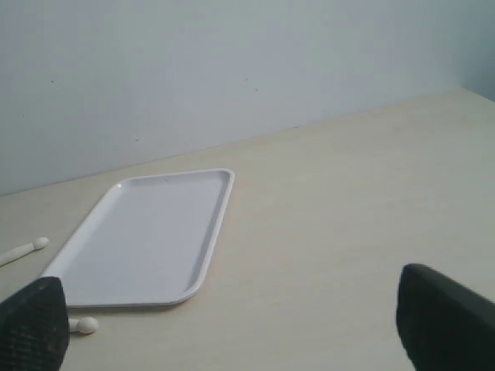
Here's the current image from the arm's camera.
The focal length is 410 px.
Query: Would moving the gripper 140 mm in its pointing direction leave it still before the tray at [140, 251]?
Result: yes
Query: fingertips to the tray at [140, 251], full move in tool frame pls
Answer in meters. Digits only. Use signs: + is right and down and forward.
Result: -0.10, 0.17, 0.33
